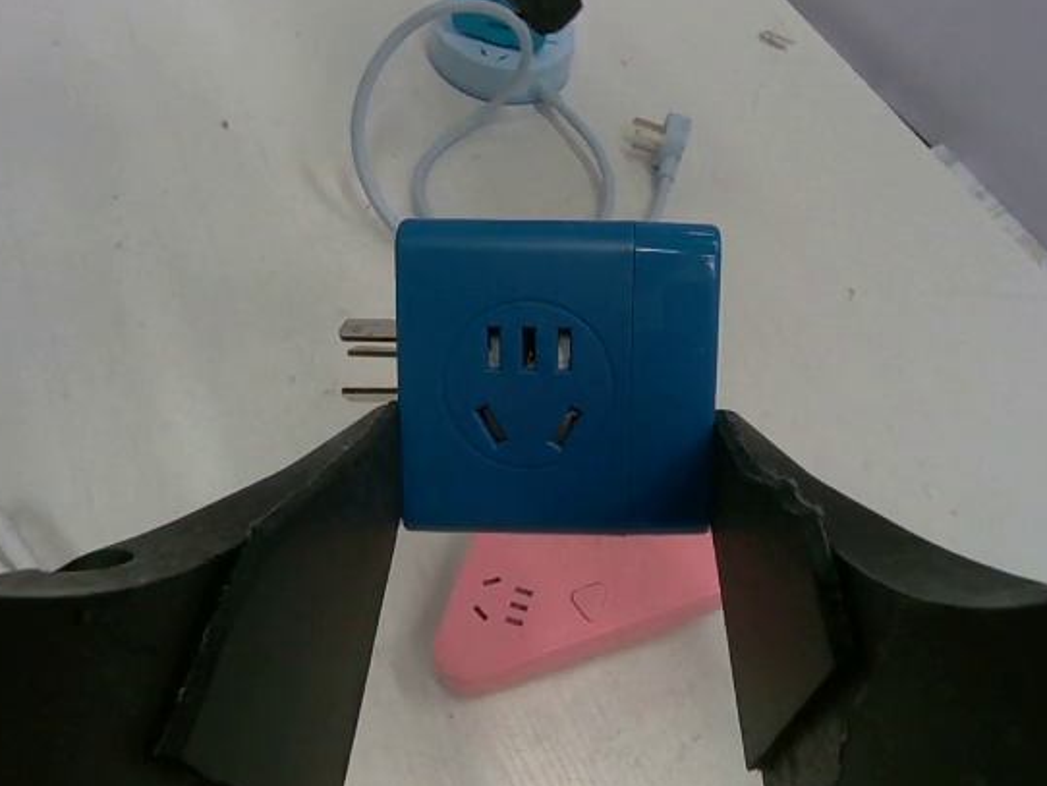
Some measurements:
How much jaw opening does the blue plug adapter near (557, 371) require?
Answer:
0.056 m
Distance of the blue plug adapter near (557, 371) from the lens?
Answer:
0.134 m
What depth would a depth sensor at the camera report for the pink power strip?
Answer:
0.310 m
